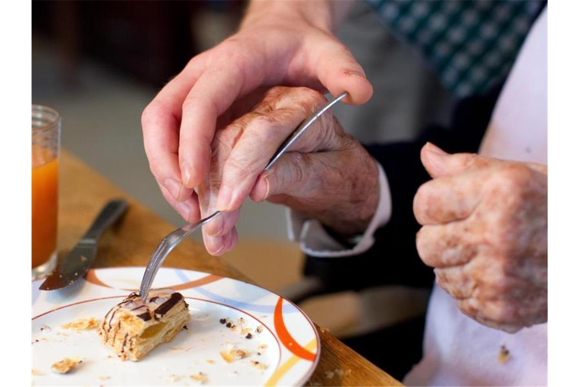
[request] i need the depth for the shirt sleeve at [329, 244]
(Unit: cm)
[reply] 82.3cm
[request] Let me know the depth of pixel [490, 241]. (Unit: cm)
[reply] 58.5cm
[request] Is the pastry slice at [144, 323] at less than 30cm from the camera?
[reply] No
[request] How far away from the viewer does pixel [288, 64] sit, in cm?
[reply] 76.0cm
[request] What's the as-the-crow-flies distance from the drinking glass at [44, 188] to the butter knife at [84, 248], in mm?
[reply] 51mm
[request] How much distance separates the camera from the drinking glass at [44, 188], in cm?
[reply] 75.0cm
